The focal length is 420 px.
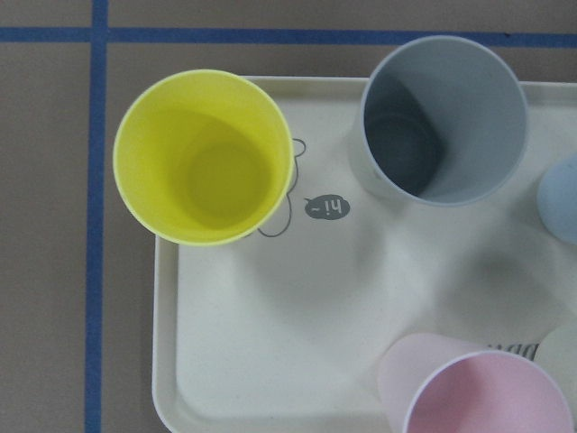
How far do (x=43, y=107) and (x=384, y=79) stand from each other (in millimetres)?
207

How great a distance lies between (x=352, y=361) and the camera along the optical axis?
0.261 metres

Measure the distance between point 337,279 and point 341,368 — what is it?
5.5 centimetres

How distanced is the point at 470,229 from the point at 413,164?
5.5 cm

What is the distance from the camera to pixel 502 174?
184mm

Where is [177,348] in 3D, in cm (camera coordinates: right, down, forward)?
(-6.8, 7.9, 25.5)

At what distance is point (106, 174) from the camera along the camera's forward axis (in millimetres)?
261

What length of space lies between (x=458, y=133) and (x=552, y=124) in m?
0.082

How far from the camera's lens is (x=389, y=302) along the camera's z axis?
10.37 inches

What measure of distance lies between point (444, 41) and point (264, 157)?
0.113m

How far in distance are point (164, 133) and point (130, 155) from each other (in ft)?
0.100

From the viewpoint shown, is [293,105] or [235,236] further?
[293,105]

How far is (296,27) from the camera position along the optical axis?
0.889ft

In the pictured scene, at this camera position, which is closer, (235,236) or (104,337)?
(235,236)

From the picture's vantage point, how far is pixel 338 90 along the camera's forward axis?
0.265m

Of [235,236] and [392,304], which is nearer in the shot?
[235,236]

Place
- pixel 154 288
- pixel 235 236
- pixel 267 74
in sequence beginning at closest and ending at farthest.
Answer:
pixel 235 236, pixel 154 288, pixel 267 74

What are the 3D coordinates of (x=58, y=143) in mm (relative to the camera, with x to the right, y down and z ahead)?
(-143, -47, 260)

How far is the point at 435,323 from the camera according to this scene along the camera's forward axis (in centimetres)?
26.4

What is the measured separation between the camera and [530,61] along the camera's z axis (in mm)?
277

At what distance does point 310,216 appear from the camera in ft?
0.863

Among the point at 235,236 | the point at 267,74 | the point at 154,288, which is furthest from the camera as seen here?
the point at 267,74

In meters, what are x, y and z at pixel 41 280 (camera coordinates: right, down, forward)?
(-0.152, 0.037, 0.256)
